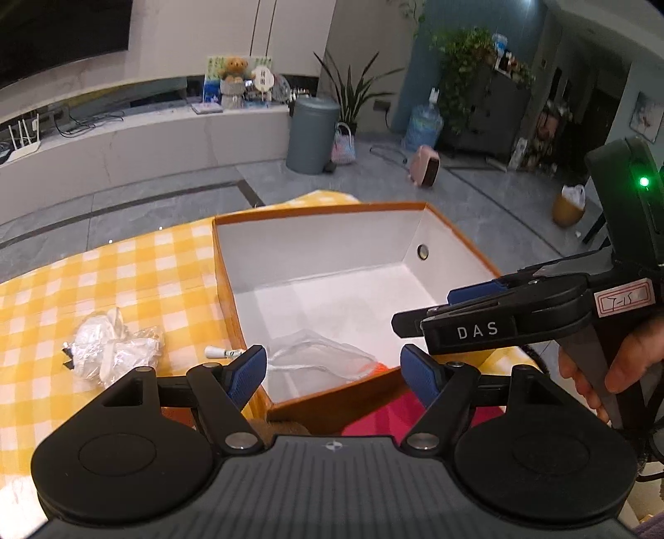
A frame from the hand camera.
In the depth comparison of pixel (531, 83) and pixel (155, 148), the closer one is pixel (155, 148).
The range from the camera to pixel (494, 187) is 2.18 m.
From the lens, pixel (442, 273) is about 0.42 m away.
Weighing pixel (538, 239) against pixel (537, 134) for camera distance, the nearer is pixel (538, 239).
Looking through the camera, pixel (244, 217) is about 0.34 m away.
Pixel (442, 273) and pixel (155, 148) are 1.50 m apart.
